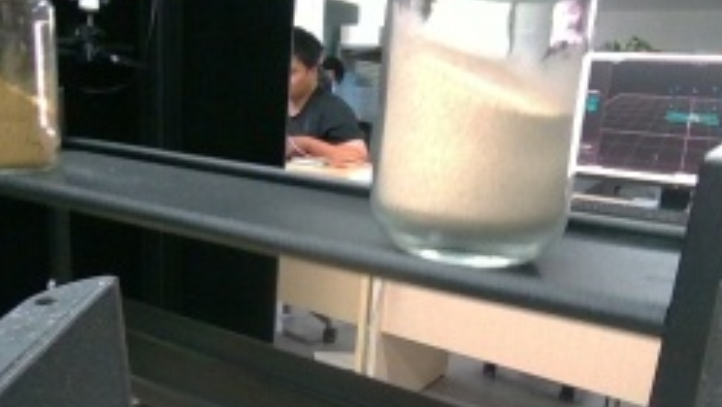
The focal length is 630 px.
Find the depth of the seated person seen at (324, 109).
=> I'd say 2.5 m.
How much greater is the camera distance to the surface at (615, 132) than to the surface at (85, 77)?
=> Looks like 0.5 m.
Tell me which of the white-lidded jar seen at (484, 97) and the surface at (216, 62) is more distant from the lens.
=> the surface at (216, 62)
Distance of the surface at (97, 109) from the lens?
=> I'd estimate 1.4 m.
How much extra depth does the surface at (97, 50) have over the surface at (493, 228)?
=> Depth difference is 1.2 m.
Give me the direct distance from the surface at (446, 190) to the seated person seen at (324, 109).
=> Best guess: 2.4 m.
